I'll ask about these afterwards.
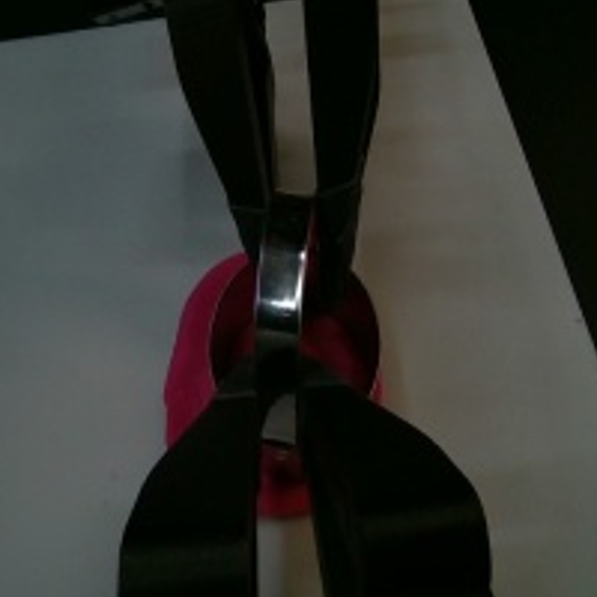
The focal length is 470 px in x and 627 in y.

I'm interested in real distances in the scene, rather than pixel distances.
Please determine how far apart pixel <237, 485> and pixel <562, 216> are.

0.157 m.

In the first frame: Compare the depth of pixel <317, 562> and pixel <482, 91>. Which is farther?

Pixel <482, 91>.

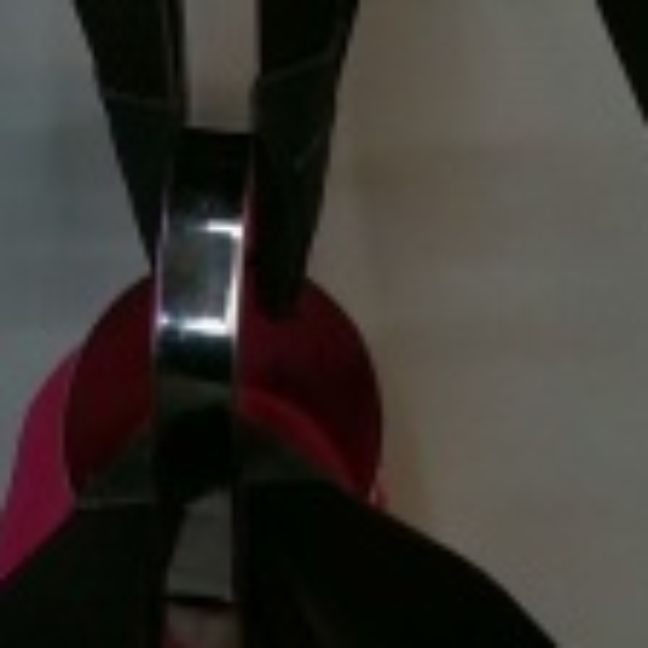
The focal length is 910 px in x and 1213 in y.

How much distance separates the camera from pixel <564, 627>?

0.181 m.

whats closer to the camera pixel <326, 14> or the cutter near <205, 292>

The cutter near <205, 292>.

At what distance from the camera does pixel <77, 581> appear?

0.094 m.

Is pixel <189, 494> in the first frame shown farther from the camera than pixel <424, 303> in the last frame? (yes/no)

No.

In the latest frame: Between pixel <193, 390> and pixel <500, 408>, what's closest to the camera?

Pixel <193, 390>.

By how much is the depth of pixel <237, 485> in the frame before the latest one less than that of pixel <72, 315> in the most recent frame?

0.114 m.

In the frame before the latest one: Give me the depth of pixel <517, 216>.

0.182 m.

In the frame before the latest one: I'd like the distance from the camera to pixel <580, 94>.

0.203 m.

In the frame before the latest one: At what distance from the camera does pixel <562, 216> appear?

0.183 m.

